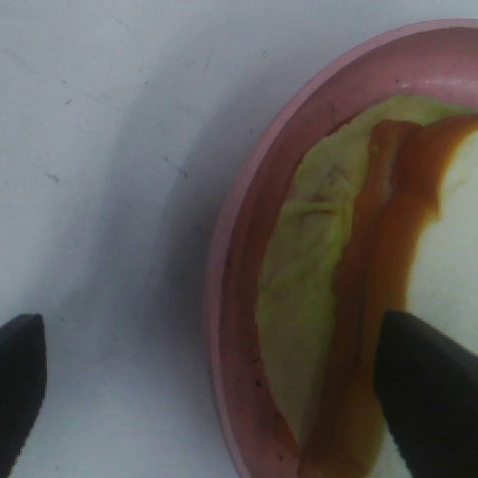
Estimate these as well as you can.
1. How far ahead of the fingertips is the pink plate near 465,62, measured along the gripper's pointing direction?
8.7 centimetres
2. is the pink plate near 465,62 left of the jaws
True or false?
False
